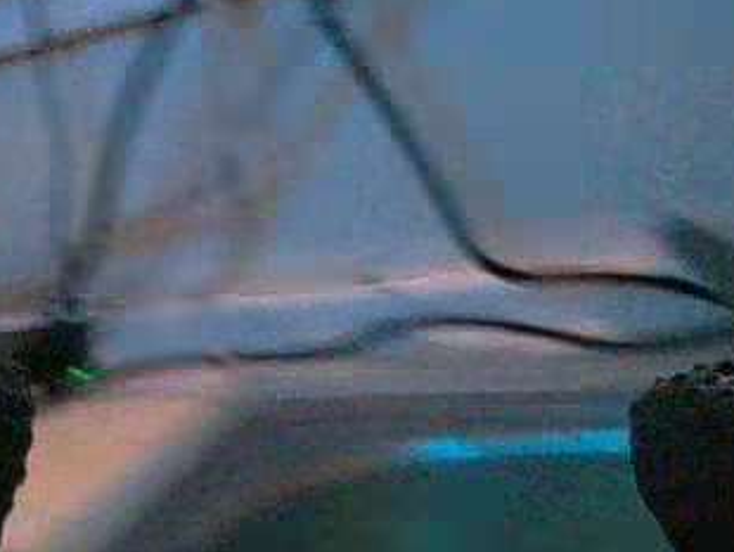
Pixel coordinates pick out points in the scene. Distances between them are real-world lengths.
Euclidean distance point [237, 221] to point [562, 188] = 17.5 cm.
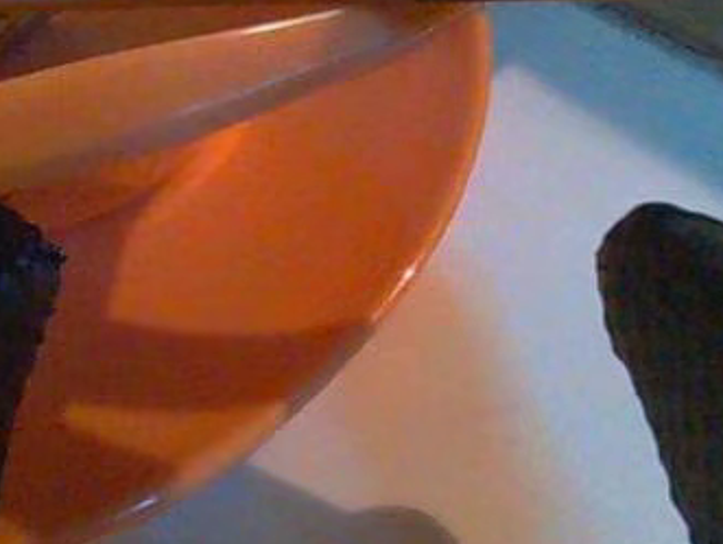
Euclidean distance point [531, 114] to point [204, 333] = 9.3 cm.
